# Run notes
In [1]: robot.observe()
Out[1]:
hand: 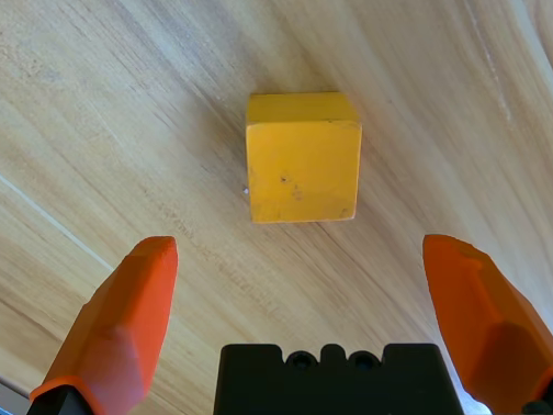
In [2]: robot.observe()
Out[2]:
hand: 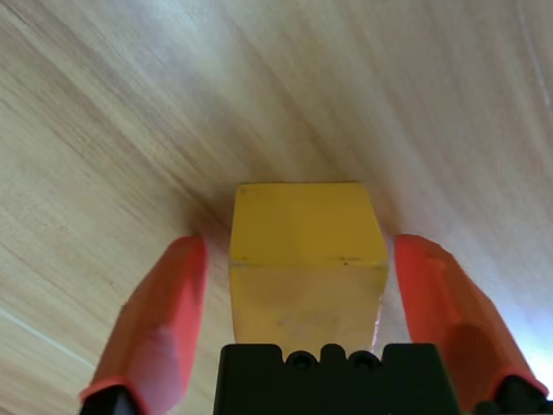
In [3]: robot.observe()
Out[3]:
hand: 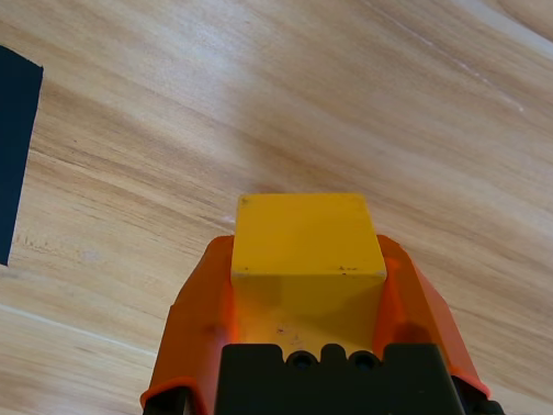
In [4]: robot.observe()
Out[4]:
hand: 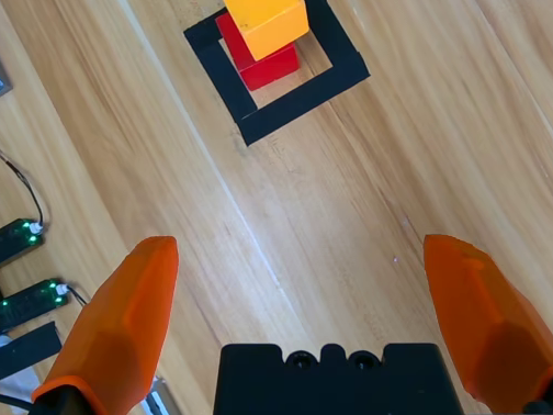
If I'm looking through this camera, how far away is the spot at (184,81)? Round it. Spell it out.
Thirty-three centimetres.

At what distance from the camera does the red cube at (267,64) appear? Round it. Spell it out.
Twenty-nine centimetres.

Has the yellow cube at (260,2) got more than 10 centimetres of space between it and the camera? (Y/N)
Y.

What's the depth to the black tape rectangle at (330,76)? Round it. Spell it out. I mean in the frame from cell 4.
Thirty-one centimetres.

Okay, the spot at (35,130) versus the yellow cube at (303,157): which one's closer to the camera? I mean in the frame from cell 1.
The yellow cube at (303,157).

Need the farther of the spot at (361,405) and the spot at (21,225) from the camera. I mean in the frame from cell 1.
The spot at (21,225).

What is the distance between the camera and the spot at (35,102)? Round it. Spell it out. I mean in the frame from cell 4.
Thirty-five centimetres.

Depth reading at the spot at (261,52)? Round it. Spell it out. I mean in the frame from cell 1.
Seventeen centimetres.

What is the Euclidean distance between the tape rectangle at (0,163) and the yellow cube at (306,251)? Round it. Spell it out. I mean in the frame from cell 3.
Fourteen centimetres.

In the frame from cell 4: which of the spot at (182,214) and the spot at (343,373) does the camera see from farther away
The spot at (182,214).

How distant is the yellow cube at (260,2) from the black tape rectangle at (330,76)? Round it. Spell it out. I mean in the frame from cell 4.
Nine centimetres.

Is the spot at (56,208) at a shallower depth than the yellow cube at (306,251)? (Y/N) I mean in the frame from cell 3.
N.

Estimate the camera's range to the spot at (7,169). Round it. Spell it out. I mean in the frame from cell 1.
Nineteen centimetres.

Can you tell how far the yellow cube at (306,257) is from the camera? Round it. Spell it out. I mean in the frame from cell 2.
Eleven centimetres.

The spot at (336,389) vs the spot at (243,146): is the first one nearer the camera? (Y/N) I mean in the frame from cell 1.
Y.

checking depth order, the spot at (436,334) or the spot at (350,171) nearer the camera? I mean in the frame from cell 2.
The spot at (436,334).

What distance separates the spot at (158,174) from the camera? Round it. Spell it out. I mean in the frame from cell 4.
Thirty-three centimetres.

